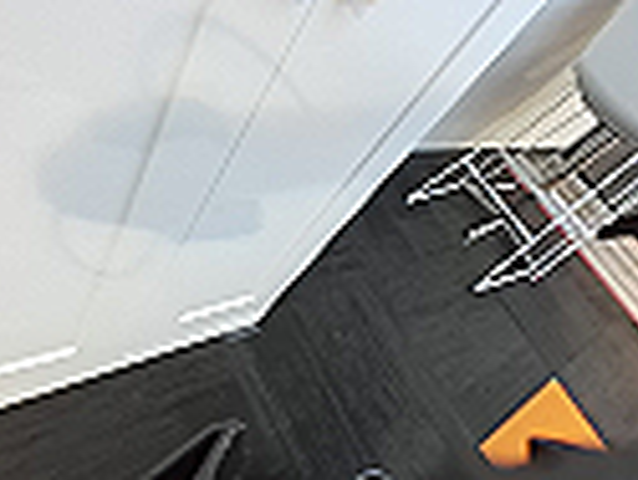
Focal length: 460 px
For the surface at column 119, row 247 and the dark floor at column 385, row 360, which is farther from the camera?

the dark floor at column 385, row 360

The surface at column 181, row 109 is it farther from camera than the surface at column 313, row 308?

nope

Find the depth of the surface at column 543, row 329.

2.041 m

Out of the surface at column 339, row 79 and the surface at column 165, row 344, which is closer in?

the surface at column 339, row 79

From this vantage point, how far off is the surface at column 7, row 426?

0.819 m

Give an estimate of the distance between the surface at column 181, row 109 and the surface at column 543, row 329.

1.998 m

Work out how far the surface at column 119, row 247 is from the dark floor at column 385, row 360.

1.034 m

